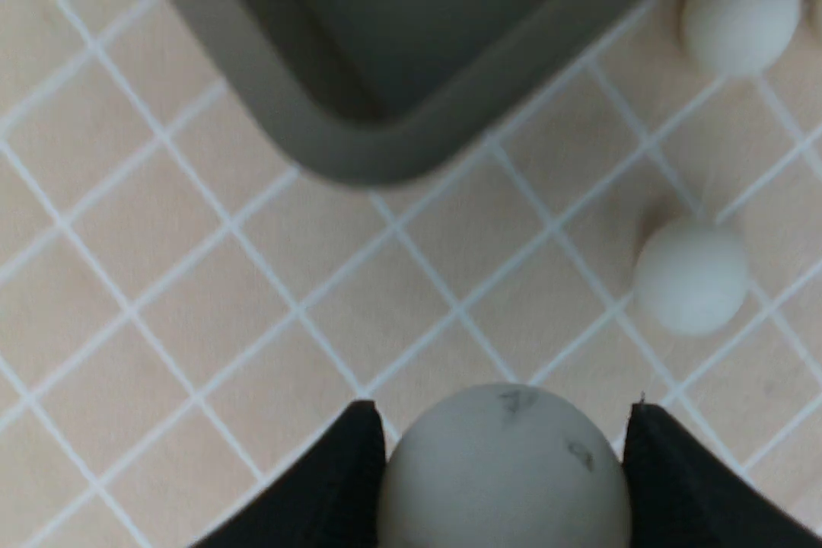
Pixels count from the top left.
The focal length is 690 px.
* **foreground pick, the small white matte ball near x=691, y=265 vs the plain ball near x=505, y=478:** the plain ball
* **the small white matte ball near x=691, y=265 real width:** 4.0 centimeters
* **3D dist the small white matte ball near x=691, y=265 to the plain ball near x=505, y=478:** 16.3 centimeters
